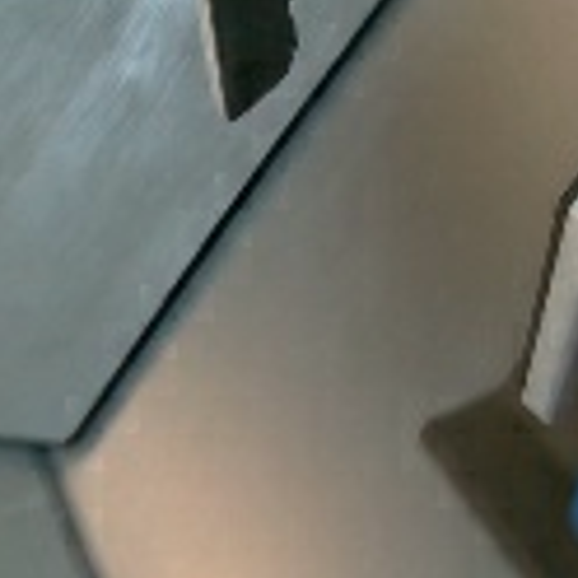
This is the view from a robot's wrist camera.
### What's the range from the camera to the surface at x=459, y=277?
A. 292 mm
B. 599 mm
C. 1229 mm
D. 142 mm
A

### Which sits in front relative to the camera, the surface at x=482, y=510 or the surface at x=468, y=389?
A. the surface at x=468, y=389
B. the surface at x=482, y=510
B

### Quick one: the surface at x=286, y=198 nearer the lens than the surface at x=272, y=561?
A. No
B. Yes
A

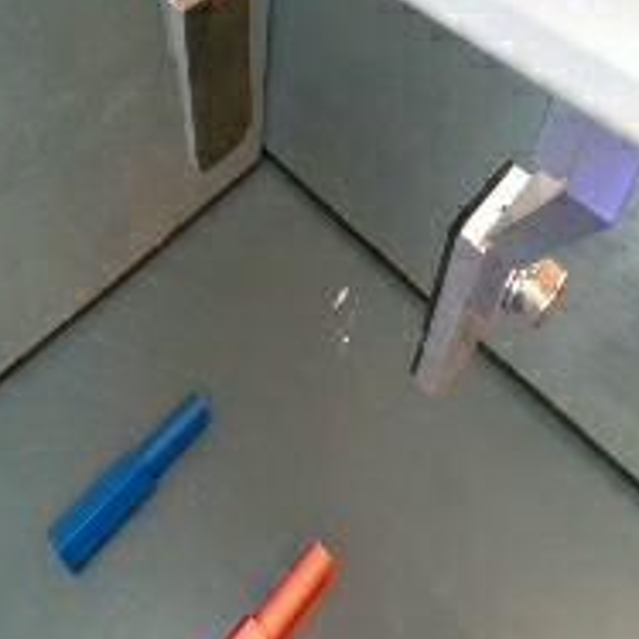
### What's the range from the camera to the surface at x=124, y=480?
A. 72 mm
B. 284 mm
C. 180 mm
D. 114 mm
B

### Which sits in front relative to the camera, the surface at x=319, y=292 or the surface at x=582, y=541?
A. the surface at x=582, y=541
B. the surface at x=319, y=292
A

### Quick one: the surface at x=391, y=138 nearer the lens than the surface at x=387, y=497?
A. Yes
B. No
B

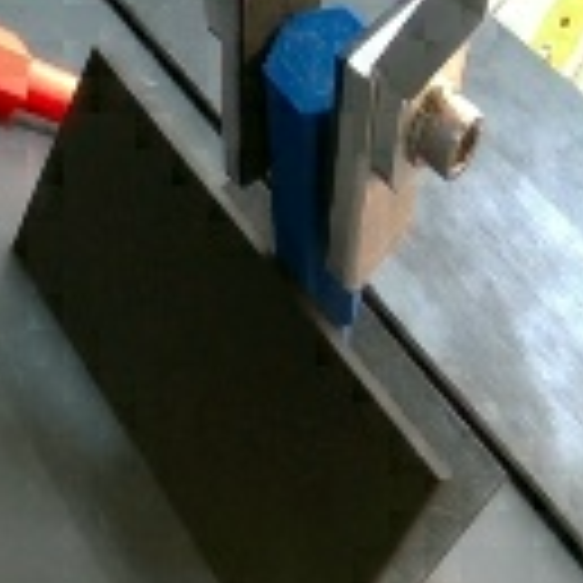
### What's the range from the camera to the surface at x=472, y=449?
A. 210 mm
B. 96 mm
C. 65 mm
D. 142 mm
A

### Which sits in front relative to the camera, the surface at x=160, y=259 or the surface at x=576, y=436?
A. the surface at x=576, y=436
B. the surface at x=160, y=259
B

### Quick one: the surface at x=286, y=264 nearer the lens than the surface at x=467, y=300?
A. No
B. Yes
B

